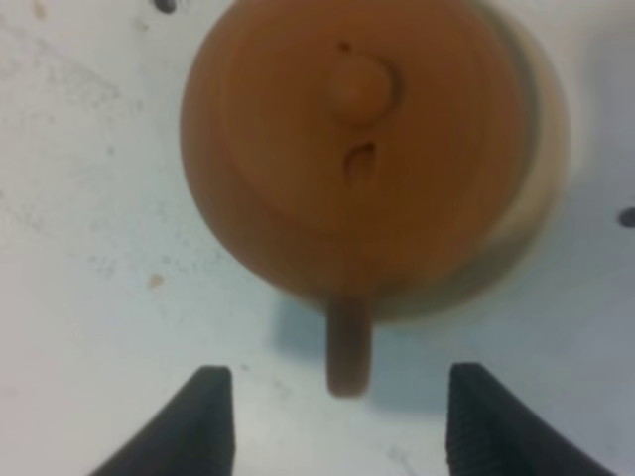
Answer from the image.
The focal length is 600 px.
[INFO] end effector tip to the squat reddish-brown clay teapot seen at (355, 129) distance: 0.053 meters
